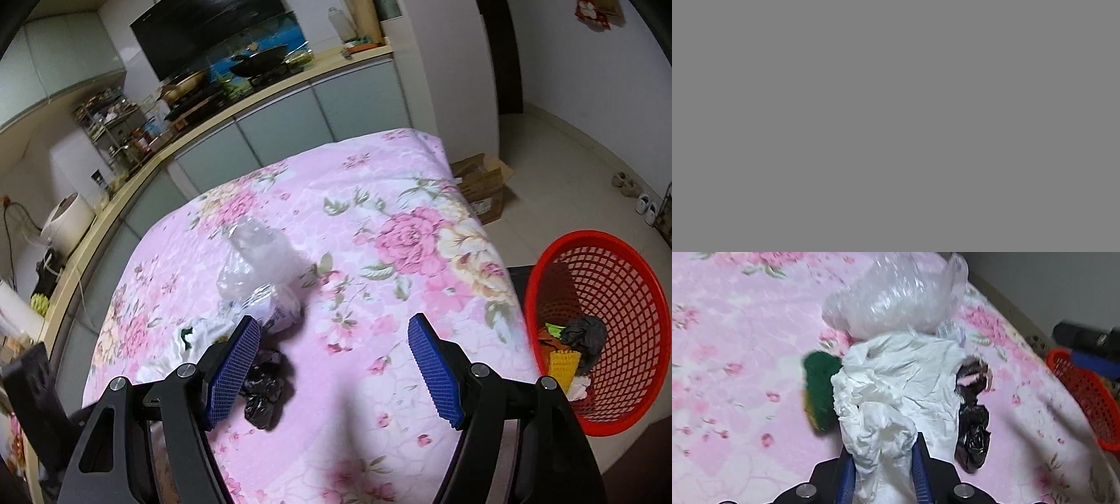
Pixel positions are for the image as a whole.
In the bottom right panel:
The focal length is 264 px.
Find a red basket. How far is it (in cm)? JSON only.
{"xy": [1088, 397], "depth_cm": 39.7}
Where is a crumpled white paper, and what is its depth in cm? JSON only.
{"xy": [895, 389], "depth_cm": 13.2}
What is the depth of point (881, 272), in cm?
21.3
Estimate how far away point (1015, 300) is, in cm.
198.4
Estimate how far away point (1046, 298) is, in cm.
172.6
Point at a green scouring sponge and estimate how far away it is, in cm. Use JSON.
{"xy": [818, 389], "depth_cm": 15.3}
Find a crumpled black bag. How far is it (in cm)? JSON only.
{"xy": [974, 436], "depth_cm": 17.0}
